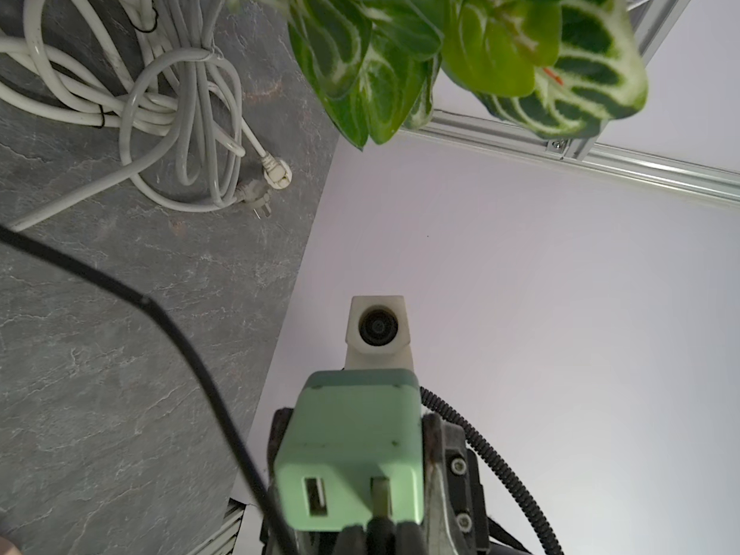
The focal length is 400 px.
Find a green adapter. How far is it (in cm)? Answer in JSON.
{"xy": [353, 438], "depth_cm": 10.7}
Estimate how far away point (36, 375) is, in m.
0.285
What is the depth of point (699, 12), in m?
0.401
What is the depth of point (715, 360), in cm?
62.6
